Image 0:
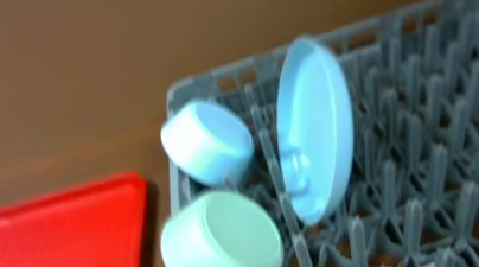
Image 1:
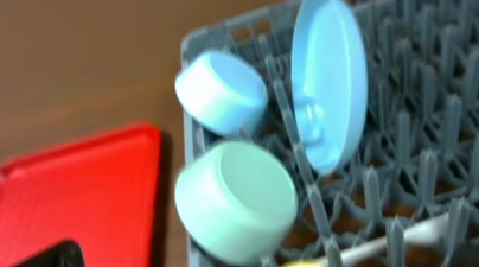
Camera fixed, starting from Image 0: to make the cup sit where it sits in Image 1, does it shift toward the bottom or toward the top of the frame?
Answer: toward the top
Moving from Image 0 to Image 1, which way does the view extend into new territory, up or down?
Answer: down
